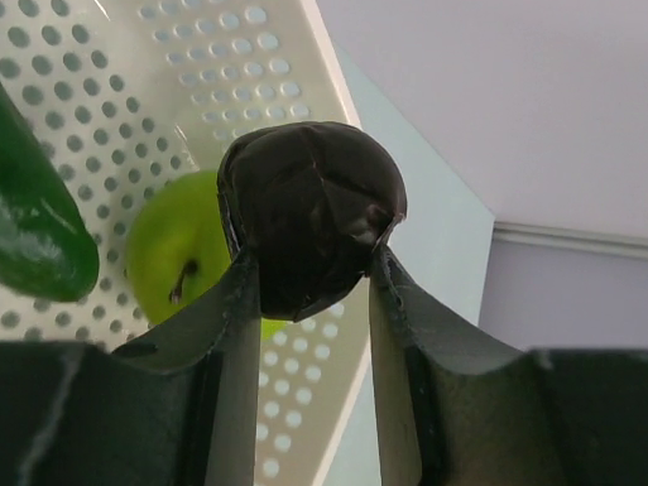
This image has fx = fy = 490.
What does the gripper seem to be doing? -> Moving a dark object into or out of a container.
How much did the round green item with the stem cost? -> Can't tell from the photo.
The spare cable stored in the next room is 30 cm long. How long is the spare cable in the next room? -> The spare cable is 30 cm long.
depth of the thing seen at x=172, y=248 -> 195 mm
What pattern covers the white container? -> Rows of small round holes.
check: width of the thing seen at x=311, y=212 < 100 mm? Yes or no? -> Yes
